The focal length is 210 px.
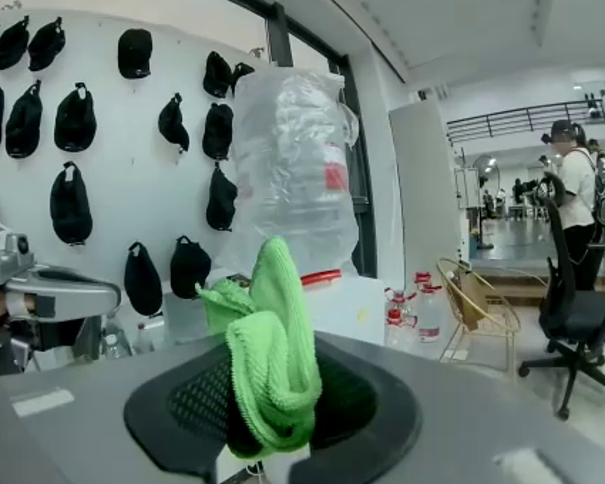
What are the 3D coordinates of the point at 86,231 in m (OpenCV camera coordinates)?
(-0.706, -0.023, 0.502)

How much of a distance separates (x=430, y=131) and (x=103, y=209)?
6.857ft

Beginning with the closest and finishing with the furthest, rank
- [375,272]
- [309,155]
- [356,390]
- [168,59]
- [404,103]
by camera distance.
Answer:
[356,390] < [309,155] < [168,59] < [375,272] < [404,103]

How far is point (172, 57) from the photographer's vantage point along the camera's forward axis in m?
0.669

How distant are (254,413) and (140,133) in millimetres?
952

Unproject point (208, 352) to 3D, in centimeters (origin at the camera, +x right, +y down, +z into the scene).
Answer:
(-3.9, 4.7, 8.1)

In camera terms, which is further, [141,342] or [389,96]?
[389,96]

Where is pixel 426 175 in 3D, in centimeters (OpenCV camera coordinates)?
(99.6, -50.9, 157.1)

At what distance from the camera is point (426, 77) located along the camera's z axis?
226.8cm

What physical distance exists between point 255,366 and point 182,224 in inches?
33.85

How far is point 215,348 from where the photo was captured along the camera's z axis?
8.5 cm

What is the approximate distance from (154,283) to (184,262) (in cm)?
13.6

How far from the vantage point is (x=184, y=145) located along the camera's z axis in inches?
28.23

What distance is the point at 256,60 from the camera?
101.9cm

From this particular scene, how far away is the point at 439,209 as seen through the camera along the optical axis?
1.557 metres

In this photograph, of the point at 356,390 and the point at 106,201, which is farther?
the point at 106,201

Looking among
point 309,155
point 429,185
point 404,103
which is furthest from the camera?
point 404,103

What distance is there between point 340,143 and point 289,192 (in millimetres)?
171

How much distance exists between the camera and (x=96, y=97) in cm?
47.6

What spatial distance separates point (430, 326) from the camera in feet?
4.130

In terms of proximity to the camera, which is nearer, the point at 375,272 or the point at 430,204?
the point at 430,204

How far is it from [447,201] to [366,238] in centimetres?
75.2

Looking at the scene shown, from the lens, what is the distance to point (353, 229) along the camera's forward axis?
46.9 cm
